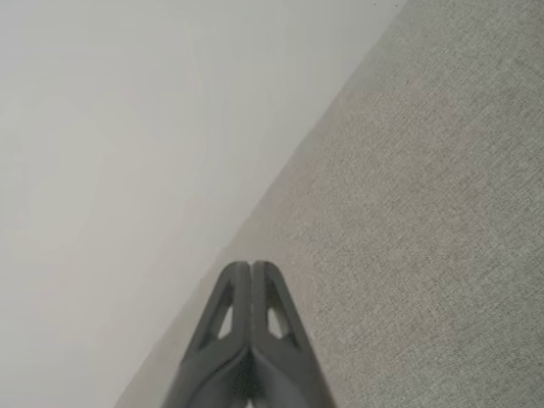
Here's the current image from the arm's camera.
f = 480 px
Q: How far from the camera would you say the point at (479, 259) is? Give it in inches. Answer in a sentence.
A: The point at (479, 259) has a depth from the camera of 8.3 in.
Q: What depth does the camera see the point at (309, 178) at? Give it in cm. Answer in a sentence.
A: Looking through the camera, the point at (309, 178) is about 39.2 cm away.
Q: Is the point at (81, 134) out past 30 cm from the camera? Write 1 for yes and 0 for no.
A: 1
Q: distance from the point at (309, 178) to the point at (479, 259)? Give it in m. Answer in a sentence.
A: The actual distance between the point at (309, 178) and the point at (479, 259) is close to 0.195 m.
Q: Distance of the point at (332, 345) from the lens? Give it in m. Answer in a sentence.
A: In this image, the depth of the point at (332, 345) is roughly 0.272 m.
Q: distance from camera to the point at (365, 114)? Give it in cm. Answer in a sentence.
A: From where the picture was taken, the point at (365, 114) is about 35.6 cm away.
